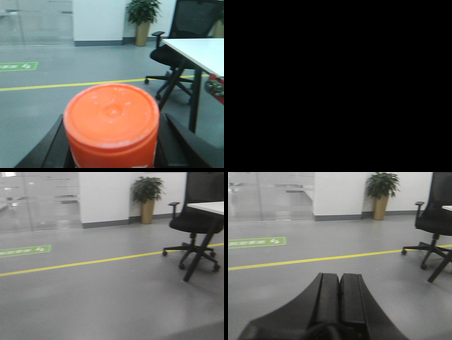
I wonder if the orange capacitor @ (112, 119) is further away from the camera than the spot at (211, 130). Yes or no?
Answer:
no
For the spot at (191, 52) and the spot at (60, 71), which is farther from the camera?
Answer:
the spot at (60, 71)
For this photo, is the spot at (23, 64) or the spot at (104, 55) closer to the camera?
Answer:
the spot at (23, 64)
